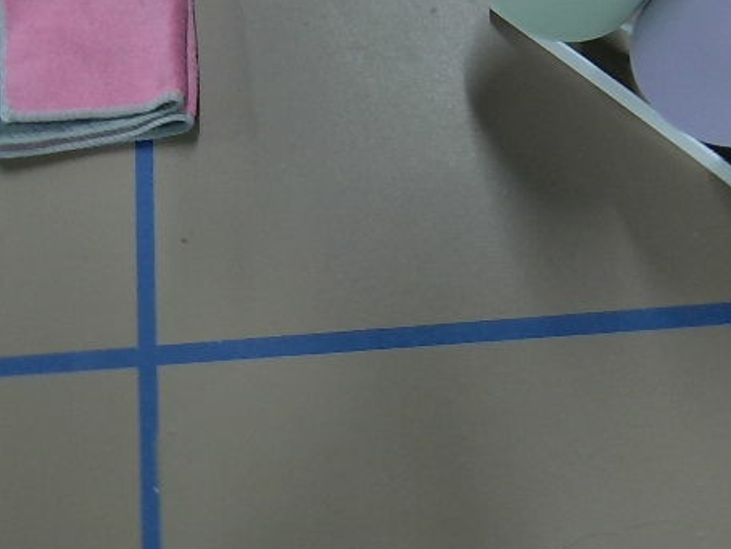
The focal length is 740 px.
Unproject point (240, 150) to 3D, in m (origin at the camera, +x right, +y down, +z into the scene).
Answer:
(-0.065, -0.064, 0.381)

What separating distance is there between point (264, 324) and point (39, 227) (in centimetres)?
13.6

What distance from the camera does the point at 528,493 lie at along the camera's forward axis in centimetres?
34.2

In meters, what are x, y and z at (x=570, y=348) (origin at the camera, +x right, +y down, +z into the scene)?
(0.095, 0.034, 0.348)

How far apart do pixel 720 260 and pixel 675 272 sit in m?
0.02

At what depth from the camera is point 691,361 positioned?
341mm

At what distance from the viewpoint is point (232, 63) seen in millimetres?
389

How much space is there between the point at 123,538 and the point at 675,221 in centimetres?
30.5

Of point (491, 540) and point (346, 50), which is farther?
point (346, 50)

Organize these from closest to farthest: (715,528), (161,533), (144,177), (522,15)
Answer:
(522,15), (715,528), (161,533), (144,177)

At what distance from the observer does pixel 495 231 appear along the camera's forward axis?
360 mm

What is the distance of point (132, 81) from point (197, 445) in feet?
0.62

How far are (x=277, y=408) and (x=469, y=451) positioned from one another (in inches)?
3.67

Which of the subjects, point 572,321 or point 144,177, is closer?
point 572,321

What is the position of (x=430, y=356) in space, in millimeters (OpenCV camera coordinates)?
(31, 39, 356)

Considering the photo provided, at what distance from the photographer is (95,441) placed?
370 mm

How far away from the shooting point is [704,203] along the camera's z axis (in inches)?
13.77

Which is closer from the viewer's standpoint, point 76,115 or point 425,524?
point 425,524

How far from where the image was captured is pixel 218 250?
376 millimetres

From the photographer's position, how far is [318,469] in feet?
1.16

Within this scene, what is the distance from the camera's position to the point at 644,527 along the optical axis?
13.15 inches

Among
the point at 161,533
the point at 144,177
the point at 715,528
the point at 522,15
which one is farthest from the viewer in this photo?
the point at 144,177

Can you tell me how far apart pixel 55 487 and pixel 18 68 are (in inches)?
8.72
